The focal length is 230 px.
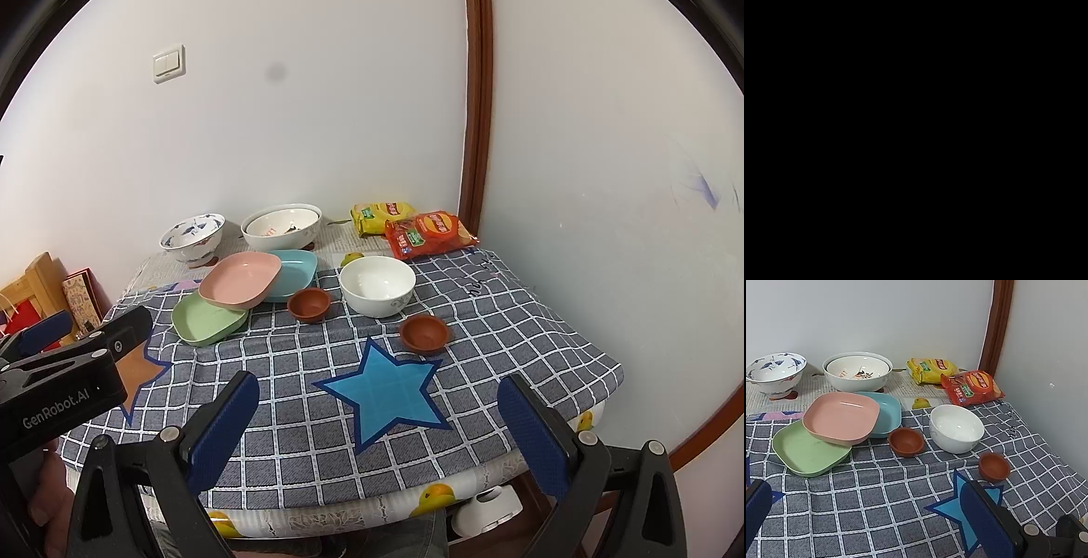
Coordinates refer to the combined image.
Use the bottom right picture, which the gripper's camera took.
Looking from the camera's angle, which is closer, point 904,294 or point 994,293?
point 904,294

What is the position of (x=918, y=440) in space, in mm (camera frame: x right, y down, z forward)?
(4, 43, 459)

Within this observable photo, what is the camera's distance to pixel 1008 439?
20.87 inches

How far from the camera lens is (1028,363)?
2.389 ft

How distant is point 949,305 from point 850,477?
0.655 m

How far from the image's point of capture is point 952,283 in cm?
67.3

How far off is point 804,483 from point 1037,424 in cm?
73.8

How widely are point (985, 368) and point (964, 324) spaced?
209mm

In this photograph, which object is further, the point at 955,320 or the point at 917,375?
the point at 955,320

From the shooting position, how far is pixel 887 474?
38.1 centimetres

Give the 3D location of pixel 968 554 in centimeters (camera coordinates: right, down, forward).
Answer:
(9.2, 20.8, 30.4)

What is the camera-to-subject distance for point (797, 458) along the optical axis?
38.3cm

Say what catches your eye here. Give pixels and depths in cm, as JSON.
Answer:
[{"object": "large white bowl", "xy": [858, 371], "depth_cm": 67.4}, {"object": "pink plate", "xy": [841, 418], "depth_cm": 45.0}, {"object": "green plate", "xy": [810, 451], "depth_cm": 40.5}, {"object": "blue-patterned bowl", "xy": [775, 373], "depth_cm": 56.7}, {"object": "plain white bowl", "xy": [956, 427], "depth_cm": 51.8}, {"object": "blue plate", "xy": [887, 412], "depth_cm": 54.2}]

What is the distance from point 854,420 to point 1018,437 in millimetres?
408

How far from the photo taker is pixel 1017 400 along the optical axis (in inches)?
31.64

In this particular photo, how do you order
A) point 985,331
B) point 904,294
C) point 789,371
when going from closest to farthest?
1. point 789,371
2. point 904,294
3. point 985,331

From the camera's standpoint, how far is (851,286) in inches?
22.03

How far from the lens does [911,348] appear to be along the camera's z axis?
759 millimetres
